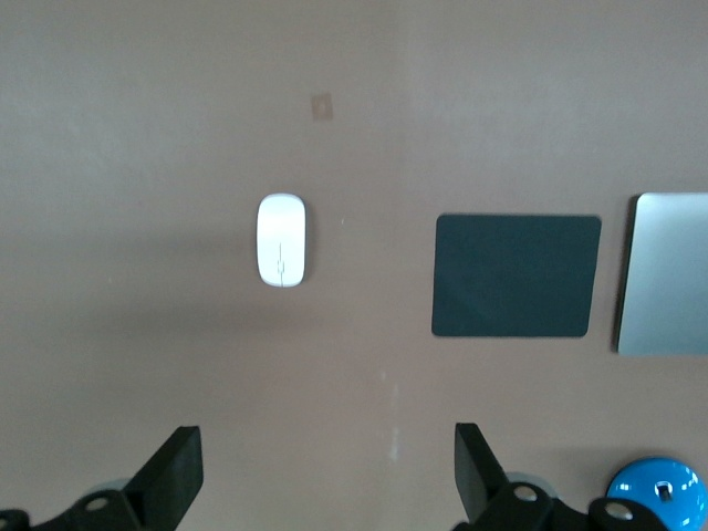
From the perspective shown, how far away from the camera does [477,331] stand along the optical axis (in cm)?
56.2

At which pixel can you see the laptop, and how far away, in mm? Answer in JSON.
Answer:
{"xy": [663, 274], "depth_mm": 540}

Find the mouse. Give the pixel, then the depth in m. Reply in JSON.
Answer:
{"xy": [281, 240], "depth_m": 0.521}

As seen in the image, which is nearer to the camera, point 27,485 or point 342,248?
point 342,248

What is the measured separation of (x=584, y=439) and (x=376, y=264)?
1.285 ft

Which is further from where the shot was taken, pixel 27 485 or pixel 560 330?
pixel 27 485

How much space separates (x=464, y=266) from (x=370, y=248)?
0.121 meters

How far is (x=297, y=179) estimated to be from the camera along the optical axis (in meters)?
0.515

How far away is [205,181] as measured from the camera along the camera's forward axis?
515 millimetres

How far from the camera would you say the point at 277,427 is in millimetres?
595

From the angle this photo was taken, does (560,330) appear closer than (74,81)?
No

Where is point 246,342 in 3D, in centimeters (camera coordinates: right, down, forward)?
(-14.7, 9.5, 56.5)

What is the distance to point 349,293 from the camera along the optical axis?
0.549 meters

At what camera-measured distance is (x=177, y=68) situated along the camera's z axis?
1.583ft

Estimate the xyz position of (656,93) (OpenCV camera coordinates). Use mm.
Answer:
(345, -204, 490)

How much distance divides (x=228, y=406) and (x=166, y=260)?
0.215 m

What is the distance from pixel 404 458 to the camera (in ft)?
1.997

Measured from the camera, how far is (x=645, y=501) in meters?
0.602

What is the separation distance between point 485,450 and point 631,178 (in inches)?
20.18
